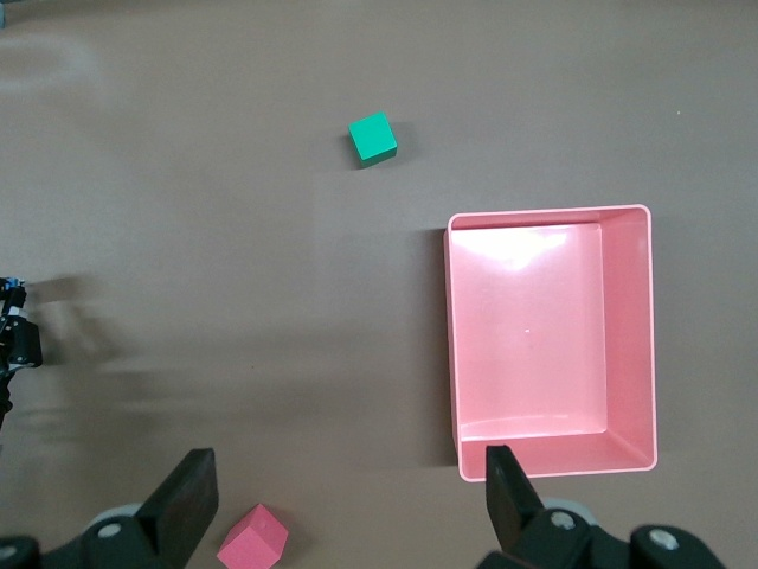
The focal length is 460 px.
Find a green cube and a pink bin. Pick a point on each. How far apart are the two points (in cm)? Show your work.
Green cube: at (372, 135), depth ~ 58.5 cm
Pink bin: at (551, 285), depth ~ 64.2 cm
Offset across the image ~ 31.4 cm
Depth offset = 64.2 - 58.5 = 5.7 cm
Straight-line distance = sqrt(offset across the image**2 + depth offset**2) = sqrt(31.4**2 + 5.7**2) = 31.9 cm
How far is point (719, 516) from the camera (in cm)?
65.9
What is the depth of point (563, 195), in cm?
63.5
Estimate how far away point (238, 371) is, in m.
0.643
